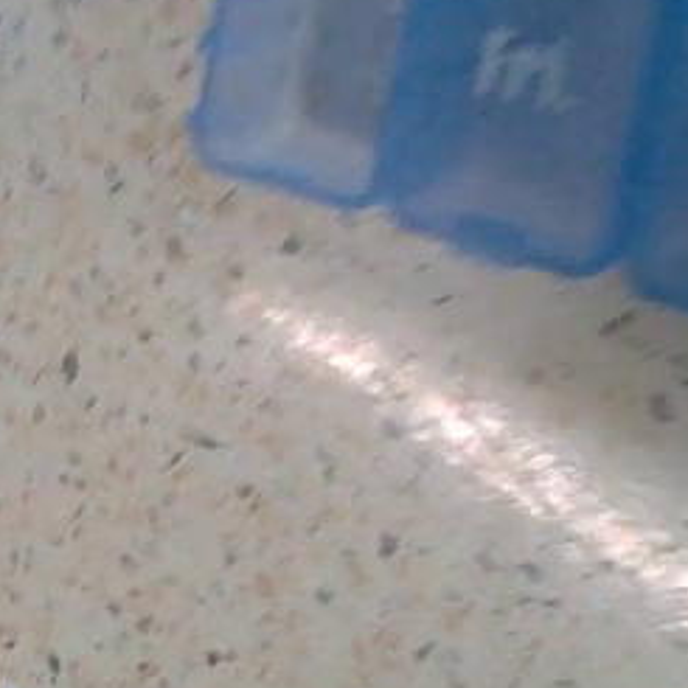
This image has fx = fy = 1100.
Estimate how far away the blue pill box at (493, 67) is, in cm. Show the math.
Real size ≈ 2.9 cm
Edges: (397, 49), (642, 95)
Size in pixels = √((642 - 397)² + (95 - 49)²) = 249 px
Distance from the camera = focal length · real size / size in pixels = 1100 · 2.9 / 249 = 12.8 cm
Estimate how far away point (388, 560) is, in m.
0.158
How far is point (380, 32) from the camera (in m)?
0.149
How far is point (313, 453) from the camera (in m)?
0.162
